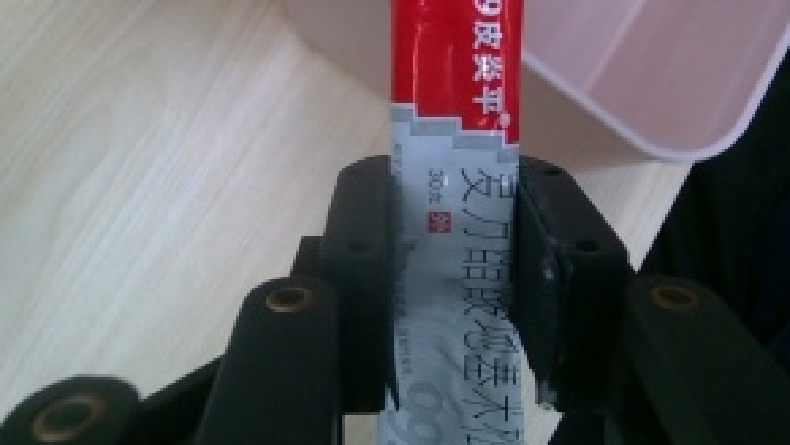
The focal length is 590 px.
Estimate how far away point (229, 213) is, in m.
0.261
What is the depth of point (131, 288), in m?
0.251
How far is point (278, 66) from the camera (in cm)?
27.1
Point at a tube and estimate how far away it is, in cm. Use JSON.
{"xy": [452, 430], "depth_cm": 9.6}
